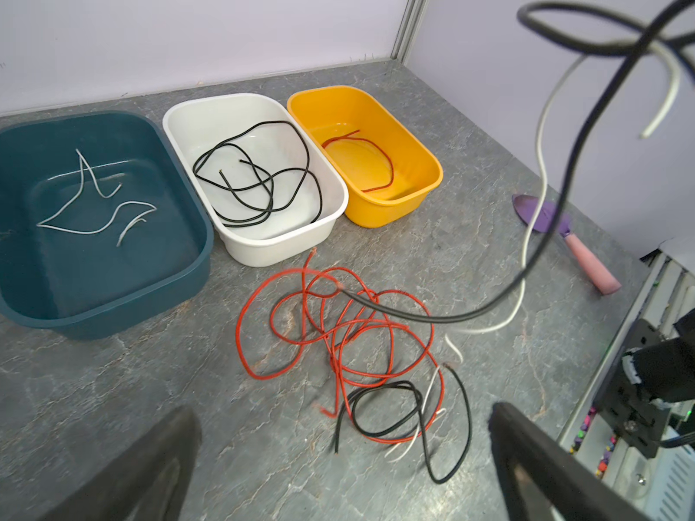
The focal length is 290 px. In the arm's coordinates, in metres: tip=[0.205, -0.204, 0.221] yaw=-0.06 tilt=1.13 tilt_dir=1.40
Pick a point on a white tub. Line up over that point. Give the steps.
White tub: pixel (198, 122)
Where the gripper would land: (283, 471)
Error right in the image ~ -0.159 m
Error up in the image ~ 0.373 m
Image right, in the arm's axes = (cos(yaw), sin(yaw)) = (cos(-0.06), sin(-0.06)) = (0.998, -0.060)
Image up, in the arm's axes = (-sin(yaw), cos(yaw)) = (0.060, 0.998)
Move = error right * image right + error up * image up = -0.159 * (0.998, -0.060) + 0.373 * (0.060, 0.998) = (-0.136, 0.382) m
New position = tip + move = (0.205, -0.204) + (-0.136, 0.382) = (0.069, 0.178) m
Distance to move = sqrt((-0.136)**2 + 0.382**2) = 0.405 m
Lined up before the move (within 0.02 m)? 0.405 >= 0.02, so no
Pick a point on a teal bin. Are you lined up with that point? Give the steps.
Teal bin: pixel (79, 286)
Where the gripper would land: (283, 471)
Error right in the image ~ -0.219 m
Error up in the image ~ 0.144 m
Image right, in the arm's axes = (cos(yaw), sin(yaw)) = (cos(-0.06), sin(-0.06)) = (0.998, -0.060)
Image up, in the arm's axes = (-sin(yaw), cos(yaw)) = (0.060, 0.998)
Move = error right * image right + error up * image up = -0.219 * (0.998, -0.060) + 0.144 * (0.060, 0.998) = (-0.210, 0.157) m
New position = tip + move = (0.205, -0.204) + (-0.210, 0.157) = (-0.005, -0.047) m
Distance to move = sqrt((-0.210)**2 + 0.157**2) = 0.262 m
Lined up (within 0.02 m)? 0.262 >= 0.02, so no
